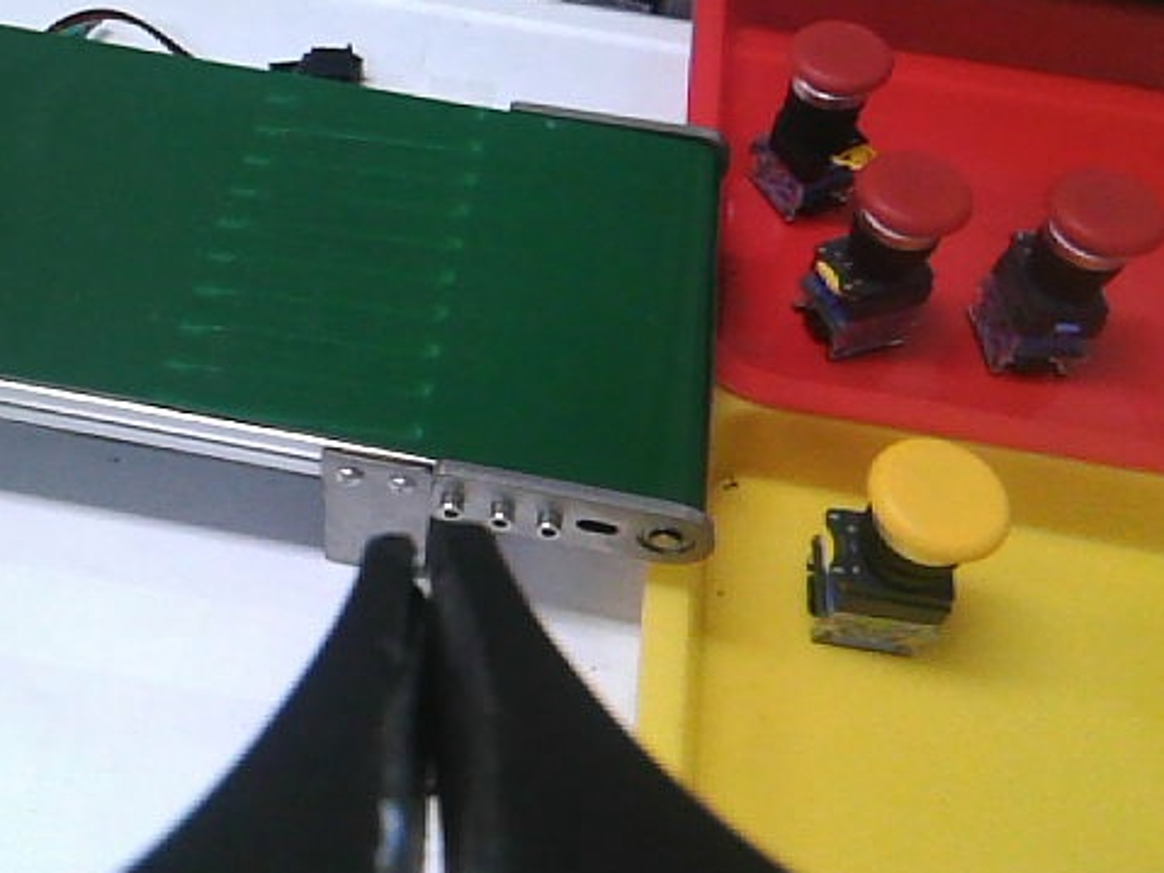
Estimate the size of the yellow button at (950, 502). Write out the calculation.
Actual size ≈ 3.6 cm
Edge pixels: (871, 502), (1007, 502)
Size in pixels = 1007 − 871 = 136 px
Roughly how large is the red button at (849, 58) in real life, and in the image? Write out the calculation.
Actual size ≈ 3.6 cm
Edge pixels: (790, 58), (893, 58)
Size in pixels = 893 − 790 = 103 px
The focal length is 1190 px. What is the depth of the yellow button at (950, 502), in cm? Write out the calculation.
Distance = focal length × actual size / size in pixels = 1190 × 3.6 / 136 = 31.5 cm
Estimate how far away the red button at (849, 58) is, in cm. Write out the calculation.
Distance = focal length × actual size / size in pixels = 1190 × 3.6 / 103 = 41.6 cm
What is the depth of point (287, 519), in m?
0.408
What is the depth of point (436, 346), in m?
0.368
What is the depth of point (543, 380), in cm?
36.2
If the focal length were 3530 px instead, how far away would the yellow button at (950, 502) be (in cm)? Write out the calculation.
Distance = focal length × actual size / size in pixels = 3530 × 3.6 / 136 = 93.4 cm
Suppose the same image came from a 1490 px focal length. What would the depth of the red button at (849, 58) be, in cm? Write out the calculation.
Distance = focal length × actual size / size in pixels = 1490 × 3.6 / 103 = 52.1 cm
